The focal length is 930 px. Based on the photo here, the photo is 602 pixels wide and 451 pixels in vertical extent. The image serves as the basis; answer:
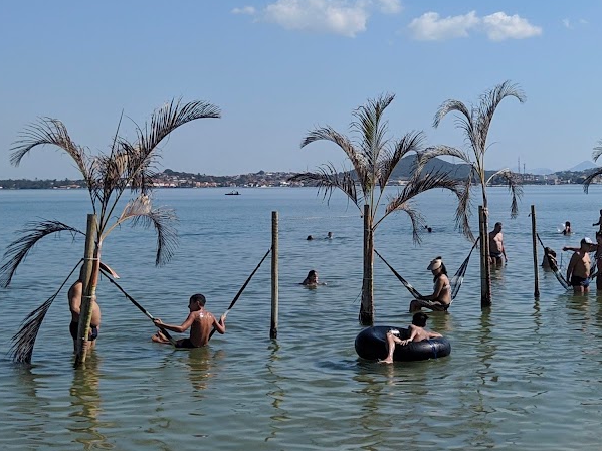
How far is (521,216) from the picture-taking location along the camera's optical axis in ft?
253

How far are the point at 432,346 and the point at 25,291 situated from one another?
16369 millimetres

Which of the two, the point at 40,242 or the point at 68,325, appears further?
the point at 40,242

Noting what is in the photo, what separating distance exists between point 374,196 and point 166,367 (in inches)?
202

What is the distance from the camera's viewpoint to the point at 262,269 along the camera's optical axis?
3262 centimetres

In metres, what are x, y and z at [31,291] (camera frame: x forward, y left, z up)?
(27.68, 7.57, -1.91)

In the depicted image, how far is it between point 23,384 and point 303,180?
6.50m

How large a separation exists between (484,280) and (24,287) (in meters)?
14.9

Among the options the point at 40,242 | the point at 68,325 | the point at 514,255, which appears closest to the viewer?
the point at 68,325

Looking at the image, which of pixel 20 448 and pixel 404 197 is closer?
pixel 20 448

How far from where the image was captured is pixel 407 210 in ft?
58.3

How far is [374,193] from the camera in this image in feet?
56.8

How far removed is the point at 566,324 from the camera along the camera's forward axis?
708 inches

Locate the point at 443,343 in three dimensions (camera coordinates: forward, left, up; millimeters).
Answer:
(14692, -2299, -1890)

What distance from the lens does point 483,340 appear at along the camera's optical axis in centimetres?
1653

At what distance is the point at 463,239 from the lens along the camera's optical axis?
47359 mm

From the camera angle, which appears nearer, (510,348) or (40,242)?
(510,348)

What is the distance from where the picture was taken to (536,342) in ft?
52.9

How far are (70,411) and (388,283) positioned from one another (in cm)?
1568

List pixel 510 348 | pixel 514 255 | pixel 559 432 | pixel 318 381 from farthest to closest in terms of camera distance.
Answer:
pixel 514 255 > pixel 510 348 > pixel 318 381 > pixel 559 432

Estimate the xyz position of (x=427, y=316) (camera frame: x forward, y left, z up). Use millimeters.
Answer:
(17583, -2440, -1756)

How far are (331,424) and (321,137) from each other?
7239mm

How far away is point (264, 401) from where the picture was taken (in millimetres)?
11999
